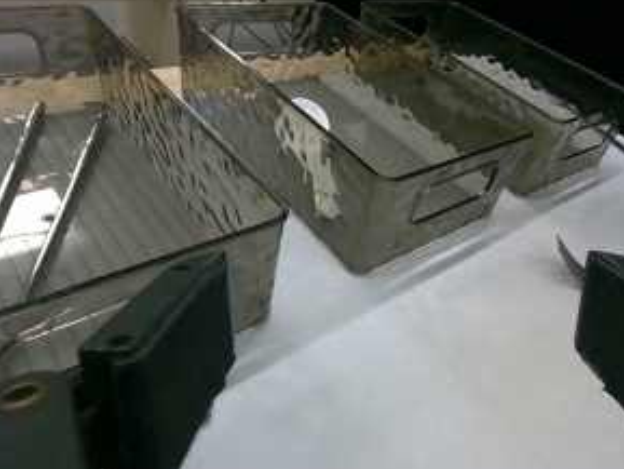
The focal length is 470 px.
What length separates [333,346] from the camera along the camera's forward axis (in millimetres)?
257

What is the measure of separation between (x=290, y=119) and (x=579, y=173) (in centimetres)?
31.8

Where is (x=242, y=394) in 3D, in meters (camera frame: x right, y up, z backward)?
(-0.033, -0.077, -0.231)

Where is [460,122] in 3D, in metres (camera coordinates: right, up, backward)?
(0.122, 0.092, -0.373)

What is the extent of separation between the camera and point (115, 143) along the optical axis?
0.366m

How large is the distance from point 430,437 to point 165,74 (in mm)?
424

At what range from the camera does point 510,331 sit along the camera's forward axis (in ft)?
0.919

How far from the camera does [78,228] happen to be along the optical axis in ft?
0.976

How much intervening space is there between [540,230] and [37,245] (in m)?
0.351

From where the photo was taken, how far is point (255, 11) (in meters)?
0.430

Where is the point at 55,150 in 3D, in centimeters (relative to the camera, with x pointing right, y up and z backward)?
(-17.7, 5.9, -35.1)

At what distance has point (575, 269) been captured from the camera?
323 mm

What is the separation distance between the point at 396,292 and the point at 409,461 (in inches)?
4.19

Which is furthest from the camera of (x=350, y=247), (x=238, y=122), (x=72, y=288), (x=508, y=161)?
(x=238, y=122)

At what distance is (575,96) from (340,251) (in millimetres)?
345

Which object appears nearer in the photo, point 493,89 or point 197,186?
point 197,186

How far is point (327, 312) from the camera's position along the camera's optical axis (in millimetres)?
275

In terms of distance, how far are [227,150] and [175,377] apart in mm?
190

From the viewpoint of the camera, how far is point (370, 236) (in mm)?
278

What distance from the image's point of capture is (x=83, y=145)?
1.179 feet

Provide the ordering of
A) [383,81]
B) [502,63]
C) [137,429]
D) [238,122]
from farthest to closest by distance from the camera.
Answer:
[502,63]
[383,81]
[238,122]
[137,429]

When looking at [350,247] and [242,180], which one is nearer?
[242,180]
